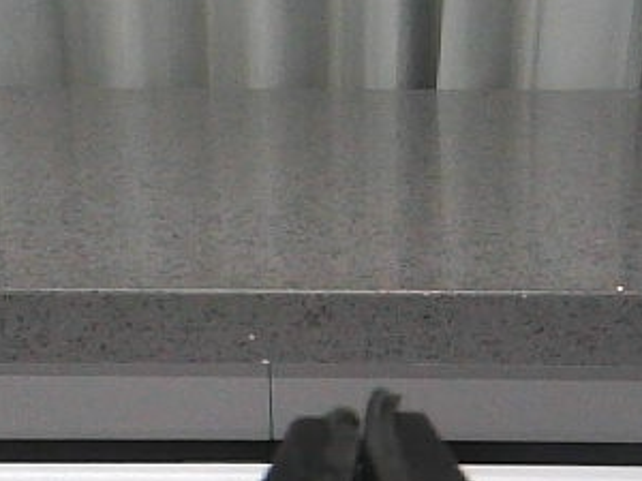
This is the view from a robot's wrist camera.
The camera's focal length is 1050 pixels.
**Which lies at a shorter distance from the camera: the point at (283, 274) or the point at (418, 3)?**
point at (283, 274)

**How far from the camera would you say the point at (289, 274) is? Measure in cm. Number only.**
55.7

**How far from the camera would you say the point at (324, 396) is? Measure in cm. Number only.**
55.0

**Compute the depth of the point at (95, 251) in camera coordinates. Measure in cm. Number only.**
60.1

